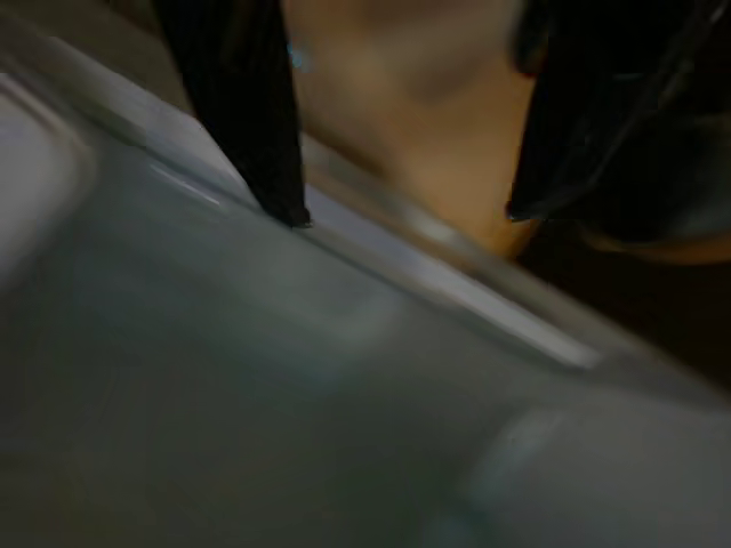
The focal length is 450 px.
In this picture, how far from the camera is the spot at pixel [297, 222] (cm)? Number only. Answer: 10.0
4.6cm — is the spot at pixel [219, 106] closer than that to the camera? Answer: No
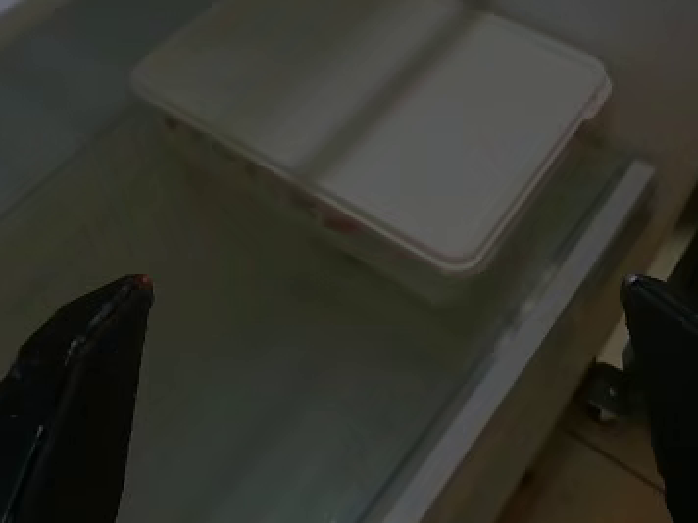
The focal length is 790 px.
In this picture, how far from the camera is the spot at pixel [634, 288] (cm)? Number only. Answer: 10.5
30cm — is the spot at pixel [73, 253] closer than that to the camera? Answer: No
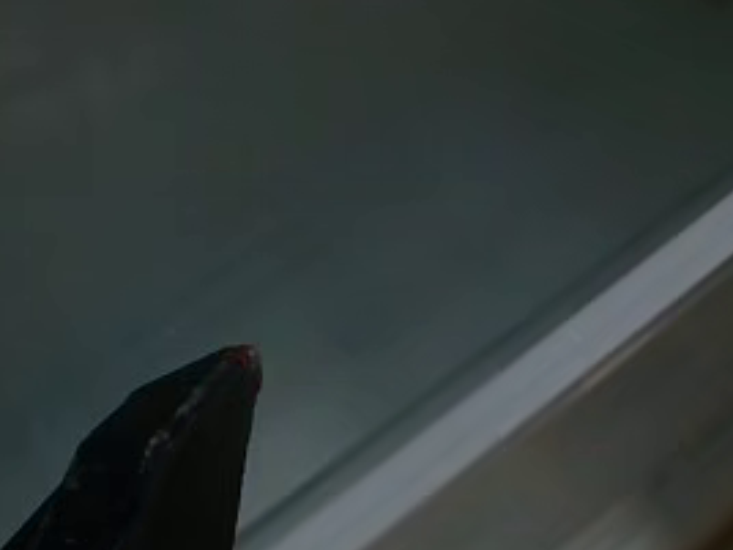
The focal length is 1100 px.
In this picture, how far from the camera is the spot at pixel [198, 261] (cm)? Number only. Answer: 46.8
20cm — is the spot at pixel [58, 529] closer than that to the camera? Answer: Yes
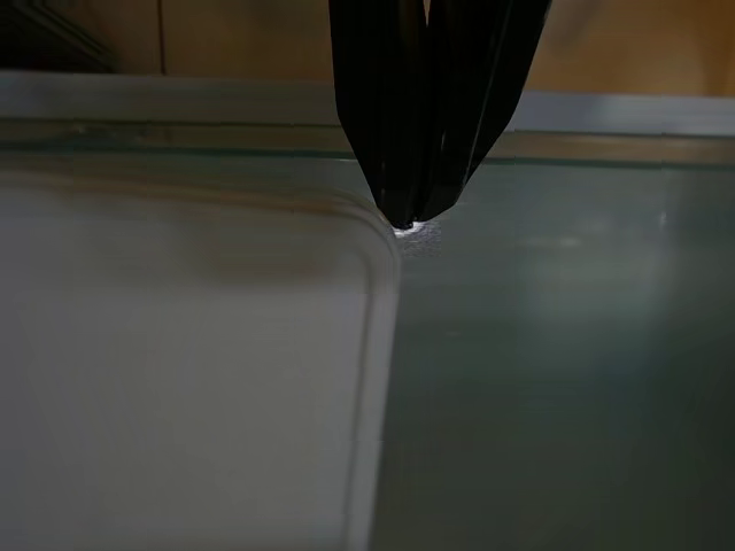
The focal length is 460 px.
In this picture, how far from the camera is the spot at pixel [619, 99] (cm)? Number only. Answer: 13.9
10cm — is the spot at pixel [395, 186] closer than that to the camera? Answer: Yes
